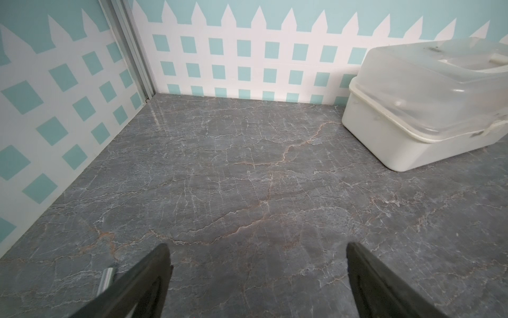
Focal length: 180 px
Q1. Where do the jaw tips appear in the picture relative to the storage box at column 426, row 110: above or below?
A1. The jaw tips appear below the storage box at column 426, row 110 in the picture.

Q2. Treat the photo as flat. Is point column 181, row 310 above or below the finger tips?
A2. In the photo, point column 181, row 310 is below the finger tips.

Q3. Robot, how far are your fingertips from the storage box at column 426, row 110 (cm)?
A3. The separation between the fingertips and the storage box at column 426, row 110 measures 25.8cm.

